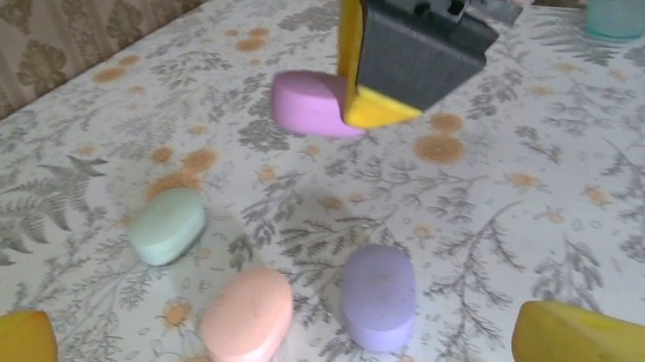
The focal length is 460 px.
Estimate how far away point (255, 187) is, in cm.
36.7
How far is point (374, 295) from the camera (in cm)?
24.3
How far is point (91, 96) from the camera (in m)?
0.530
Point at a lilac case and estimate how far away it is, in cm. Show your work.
Location: (378, 286)
Endpoints: (378, 245), (378, 352)
Span in the image = 352 - 245 = 107 px
Physical span ≈ 5.9 cm
Distance = focal length × physical span / span in the image = 460 × 5.9 / 107 = 25.4 cm
